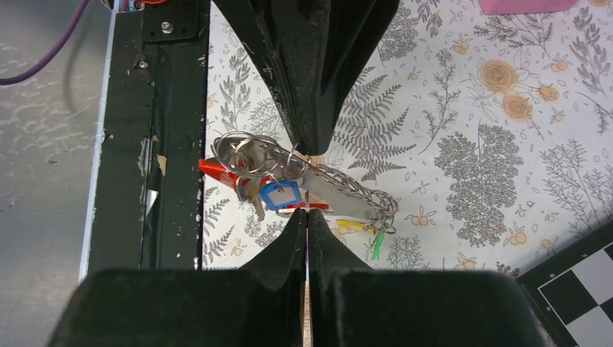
### If sunlight bounced off a mirror at the green tag @ column 382, row 233 and landed on the blue key tag @ column 277, row 196, which way in the frame would the reflected light travel, right or left?
left

### In a horizontally flipped copy of this photo, is the green tag @ column 382, row 233 to the right or left of the blue key tag @ column 277, row 196?
left

